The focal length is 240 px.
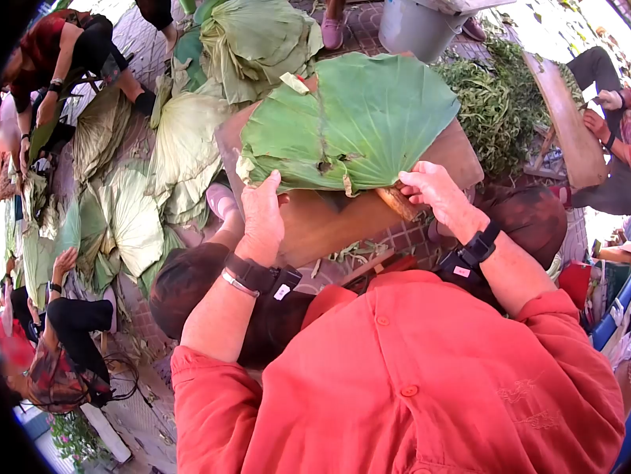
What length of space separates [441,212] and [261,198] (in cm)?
25.4

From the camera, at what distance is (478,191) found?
2.142ft

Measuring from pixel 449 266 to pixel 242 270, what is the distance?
28.9 centimetres

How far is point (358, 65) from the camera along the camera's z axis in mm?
396

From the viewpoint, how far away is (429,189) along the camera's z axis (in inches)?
12.14

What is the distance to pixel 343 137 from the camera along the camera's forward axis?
39.8 cm

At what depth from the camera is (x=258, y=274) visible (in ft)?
1.02

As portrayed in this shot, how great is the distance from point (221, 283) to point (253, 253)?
60 millimetres

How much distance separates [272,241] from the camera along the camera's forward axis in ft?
1.07

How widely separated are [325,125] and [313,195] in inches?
5.12

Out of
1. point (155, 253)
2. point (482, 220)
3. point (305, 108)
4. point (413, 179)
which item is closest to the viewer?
point (482, 220)

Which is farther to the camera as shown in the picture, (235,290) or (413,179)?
(413,179)

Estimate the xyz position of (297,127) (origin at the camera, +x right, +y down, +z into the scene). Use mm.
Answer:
(-35, -200, 412)

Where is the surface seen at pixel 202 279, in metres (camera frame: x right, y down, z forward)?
(-0.175, 0.067, 0.344)

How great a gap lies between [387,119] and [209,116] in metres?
0.55

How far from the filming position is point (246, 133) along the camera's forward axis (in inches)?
16.64

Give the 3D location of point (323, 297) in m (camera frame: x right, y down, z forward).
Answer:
(0.013, 0.103, 0.408)

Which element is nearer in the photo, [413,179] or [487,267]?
[487,267]

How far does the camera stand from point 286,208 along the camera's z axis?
1.436 feet

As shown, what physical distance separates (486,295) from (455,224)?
0.453 feet

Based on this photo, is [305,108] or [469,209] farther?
[305,108]

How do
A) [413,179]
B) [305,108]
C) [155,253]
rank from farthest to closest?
1. [155,253]
2. [305,108]
3. [413,179]

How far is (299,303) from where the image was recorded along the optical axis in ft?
1.41
